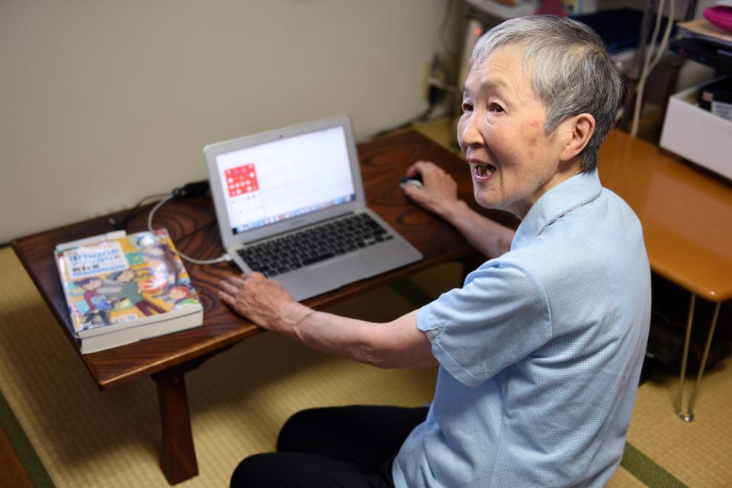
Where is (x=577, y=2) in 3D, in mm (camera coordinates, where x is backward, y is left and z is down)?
(-2729, -788, -899)

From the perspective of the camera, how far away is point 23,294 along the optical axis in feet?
7.56

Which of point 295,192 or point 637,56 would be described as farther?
point 637,56

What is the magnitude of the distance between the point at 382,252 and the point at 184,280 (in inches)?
18.2

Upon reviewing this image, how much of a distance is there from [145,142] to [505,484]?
73.6 inches

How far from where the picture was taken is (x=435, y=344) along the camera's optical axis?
1135mm

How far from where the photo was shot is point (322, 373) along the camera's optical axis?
2.11 metres

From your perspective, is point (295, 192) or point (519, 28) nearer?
point (519, 28)

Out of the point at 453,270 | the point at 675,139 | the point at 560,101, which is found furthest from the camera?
the point at 453,270

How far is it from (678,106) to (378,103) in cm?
135

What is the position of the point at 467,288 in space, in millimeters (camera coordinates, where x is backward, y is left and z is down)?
(-1085, -151, 66)

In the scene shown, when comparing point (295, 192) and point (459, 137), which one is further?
point (295, 192)

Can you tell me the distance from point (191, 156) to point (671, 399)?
5.93 feet

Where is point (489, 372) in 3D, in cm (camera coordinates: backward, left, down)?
(-110, -19, 19)

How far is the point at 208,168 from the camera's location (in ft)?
5.40

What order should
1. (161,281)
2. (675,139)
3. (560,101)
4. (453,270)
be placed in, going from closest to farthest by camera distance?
(560,101), (161,281), (675,139), (453,270)

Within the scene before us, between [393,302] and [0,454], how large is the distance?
1.25 meters

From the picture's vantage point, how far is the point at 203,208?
1.88 m

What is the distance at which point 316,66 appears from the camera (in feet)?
9.30

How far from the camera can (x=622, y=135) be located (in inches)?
88.2

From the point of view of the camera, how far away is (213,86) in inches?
103

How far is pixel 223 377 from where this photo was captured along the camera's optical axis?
208 centimetres

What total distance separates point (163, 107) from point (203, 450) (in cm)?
124
